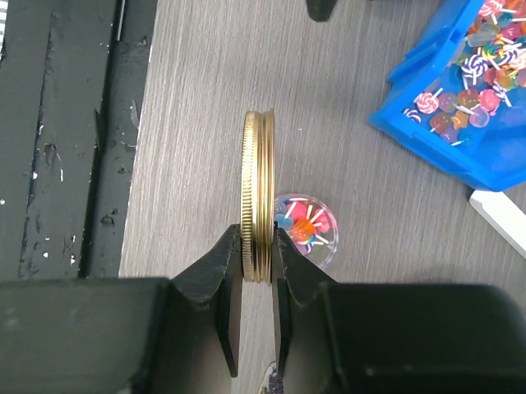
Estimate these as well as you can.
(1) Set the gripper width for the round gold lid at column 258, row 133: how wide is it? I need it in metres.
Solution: 0.012 metres
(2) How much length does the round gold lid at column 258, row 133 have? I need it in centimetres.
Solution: 7.0 centimetres
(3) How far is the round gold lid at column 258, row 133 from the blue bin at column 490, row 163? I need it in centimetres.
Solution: 32.8 centimetres
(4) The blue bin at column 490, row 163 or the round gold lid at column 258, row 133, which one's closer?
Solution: the round gold lid
